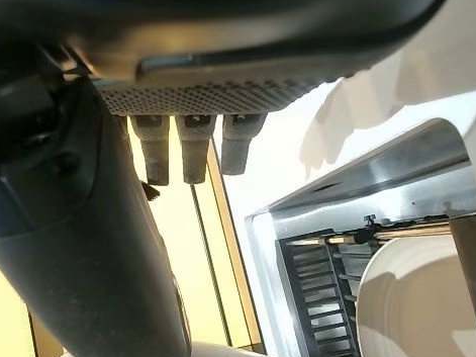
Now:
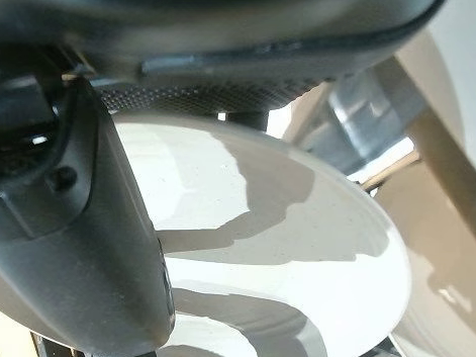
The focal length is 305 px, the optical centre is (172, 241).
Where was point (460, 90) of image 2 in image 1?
out of view
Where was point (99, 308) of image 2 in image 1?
on the gripper
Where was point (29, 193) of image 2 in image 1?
on the gripper
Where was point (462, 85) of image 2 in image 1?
out of view
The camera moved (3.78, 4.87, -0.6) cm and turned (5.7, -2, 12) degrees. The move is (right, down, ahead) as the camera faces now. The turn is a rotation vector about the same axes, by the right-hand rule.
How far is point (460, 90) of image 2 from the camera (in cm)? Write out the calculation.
Match in image 1: out of view, so can't triangulate
Depth ≈ 11.0 cm
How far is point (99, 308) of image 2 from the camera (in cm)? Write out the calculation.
Match in image 1: it moves with the camera, so can't triangulate
Depth ≈ 7.4 cm
